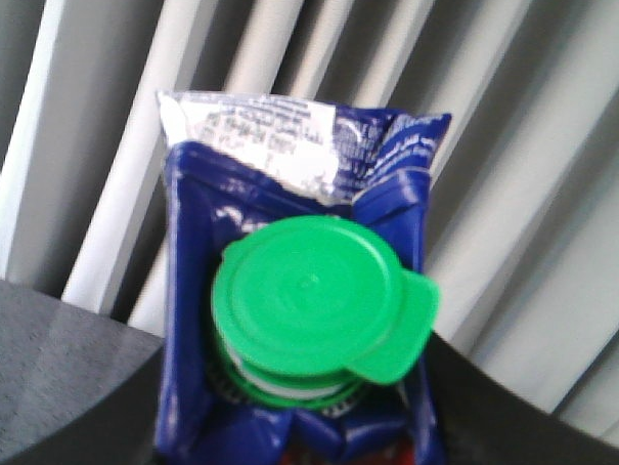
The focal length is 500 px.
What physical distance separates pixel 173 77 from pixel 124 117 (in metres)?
0.096

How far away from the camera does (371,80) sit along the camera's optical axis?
1.633 ft

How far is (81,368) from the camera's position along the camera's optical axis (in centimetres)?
53.7

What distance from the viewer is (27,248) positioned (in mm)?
588

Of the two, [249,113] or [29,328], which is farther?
[29,328]

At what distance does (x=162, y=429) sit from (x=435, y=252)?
0.564 metres

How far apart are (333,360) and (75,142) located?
1.835ft

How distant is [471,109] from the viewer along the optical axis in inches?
20.21

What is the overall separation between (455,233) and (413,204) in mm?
527

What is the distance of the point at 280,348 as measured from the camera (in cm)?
7.2

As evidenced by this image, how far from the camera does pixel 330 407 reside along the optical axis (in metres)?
0.079

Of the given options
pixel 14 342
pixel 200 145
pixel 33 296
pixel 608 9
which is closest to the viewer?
pixel 200 145

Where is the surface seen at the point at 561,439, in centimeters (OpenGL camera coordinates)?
(3.3, -2.7, -6.7)

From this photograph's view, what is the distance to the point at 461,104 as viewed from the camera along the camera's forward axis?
516mm

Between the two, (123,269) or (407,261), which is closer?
(407,261)

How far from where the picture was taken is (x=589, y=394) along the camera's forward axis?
2.219 feet

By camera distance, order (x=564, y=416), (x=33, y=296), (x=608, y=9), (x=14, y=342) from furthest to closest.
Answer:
(x=564, y=416), (x=33, y=296), (x=14, y=342), (x=608, y=9)

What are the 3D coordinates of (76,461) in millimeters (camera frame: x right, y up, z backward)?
(-29, -28, -63)

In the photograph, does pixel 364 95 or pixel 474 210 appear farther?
pixel 474 210

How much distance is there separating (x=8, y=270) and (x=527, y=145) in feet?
1.975

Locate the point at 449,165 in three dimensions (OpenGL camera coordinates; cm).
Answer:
(15.9, 7.6, -56.6)

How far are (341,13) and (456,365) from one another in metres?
0.451

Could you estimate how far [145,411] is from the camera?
0.240ft
